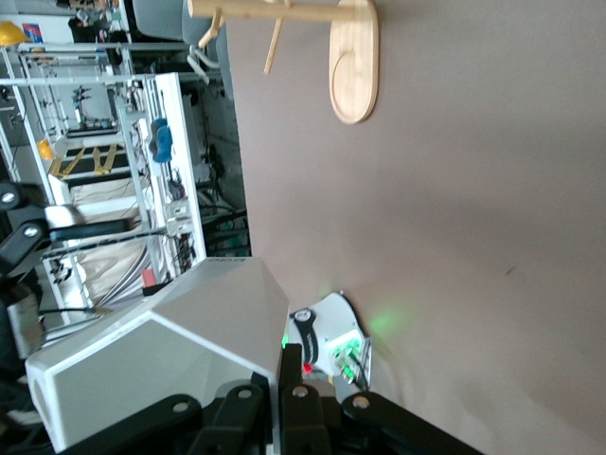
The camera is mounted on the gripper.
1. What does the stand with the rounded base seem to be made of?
Light-coloured wood
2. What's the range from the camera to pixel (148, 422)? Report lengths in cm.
10.1
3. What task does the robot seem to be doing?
Possibly reaching toward a stand
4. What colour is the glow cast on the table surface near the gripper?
The glow on the table is green.
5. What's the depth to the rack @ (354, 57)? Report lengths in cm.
67.0
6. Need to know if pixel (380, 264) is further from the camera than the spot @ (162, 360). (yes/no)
yes
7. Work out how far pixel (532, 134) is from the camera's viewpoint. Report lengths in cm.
43.4
